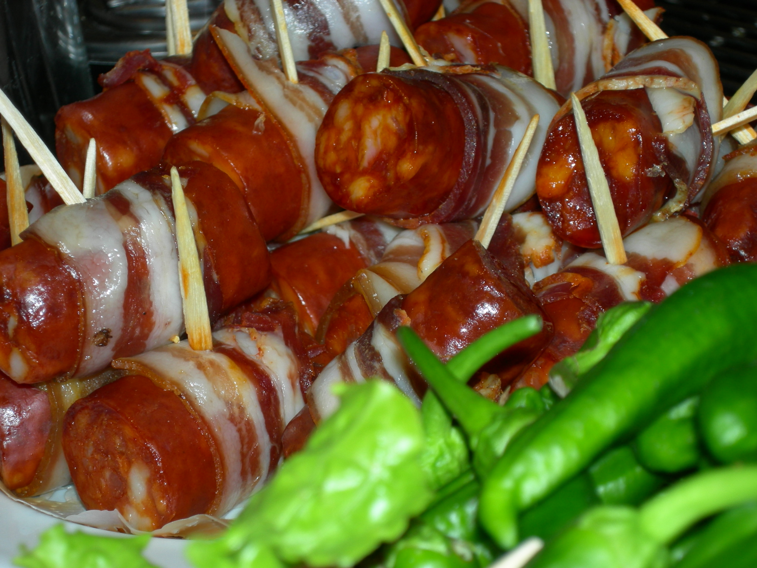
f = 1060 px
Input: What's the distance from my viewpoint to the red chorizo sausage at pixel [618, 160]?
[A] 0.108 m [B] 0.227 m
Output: [B]
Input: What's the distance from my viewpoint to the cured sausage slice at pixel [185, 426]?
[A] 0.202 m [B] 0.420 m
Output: [A]
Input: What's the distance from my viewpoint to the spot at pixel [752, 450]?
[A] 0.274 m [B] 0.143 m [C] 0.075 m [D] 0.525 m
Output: [B]
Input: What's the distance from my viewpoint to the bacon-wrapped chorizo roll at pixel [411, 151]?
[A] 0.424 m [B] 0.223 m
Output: [B]
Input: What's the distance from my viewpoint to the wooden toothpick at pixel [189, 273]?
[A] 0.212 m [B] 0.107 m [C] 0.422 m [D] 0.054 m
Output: [A]
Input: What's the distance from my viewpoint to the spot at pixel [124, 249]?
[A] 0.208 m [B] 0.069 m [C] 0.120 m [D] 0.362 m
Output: [A]
